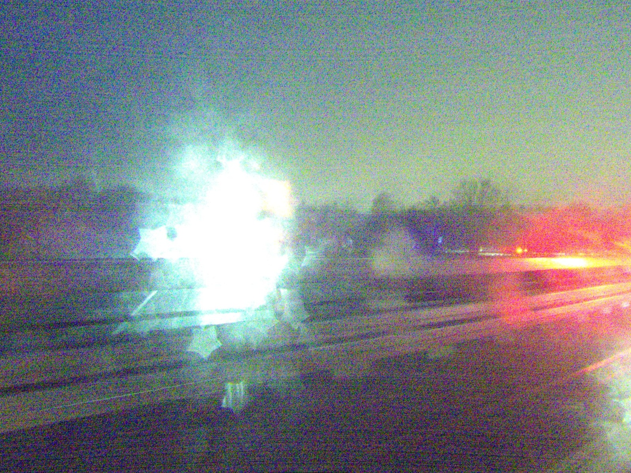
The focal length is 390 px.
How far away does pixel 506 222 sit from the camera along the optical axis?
1640 inches

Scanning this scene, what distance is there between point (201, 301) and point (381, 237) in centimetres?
167

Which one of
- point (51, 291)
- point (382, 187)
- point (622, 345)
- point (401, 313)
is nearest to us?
point (51, 291)

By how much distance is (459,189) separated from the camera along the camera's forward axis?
146ft

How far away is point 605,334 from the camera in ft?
21.5

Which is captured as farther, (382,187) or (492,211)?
(492,211)

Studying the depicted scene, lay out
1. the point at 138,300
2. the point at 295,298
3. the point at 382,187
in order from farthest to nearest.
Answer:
the point at 382,187 > the point at 295,298 > the point at 138,300

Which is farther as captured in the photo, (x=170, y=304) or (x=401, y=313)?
(x=401, y=313)

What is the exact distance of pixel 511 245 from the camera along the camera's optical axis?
36.9 meters

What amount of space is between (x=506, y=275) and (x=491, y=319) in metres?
0.83

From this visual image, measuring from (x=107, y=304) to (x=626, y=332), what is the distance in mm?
8093

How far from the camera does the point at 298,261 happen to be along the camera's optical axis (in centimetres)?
404

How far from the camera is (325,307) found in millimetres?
4576

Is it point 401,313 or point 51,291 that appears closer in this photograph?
point 51,291

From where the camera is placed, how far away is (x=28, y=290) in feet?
7.16

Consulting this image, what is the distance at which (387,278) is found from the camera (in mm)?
3463

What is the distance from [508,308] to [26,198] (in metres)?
48.9

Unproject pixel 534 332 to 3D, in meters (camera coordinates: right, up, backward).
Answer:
(3.45, -1.46, -6.14)

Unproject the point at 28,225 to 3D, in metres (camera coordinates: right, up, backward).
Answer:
(-29.58, 1.06, -39.87)

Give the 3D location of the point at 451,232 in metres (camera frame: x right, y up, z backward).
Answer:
(14.75, 0.39, -42.04)

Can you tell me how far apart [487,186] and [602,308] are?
3696cm

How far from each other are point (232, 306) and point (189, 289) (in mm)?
362

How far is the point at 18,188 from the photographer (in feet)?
133
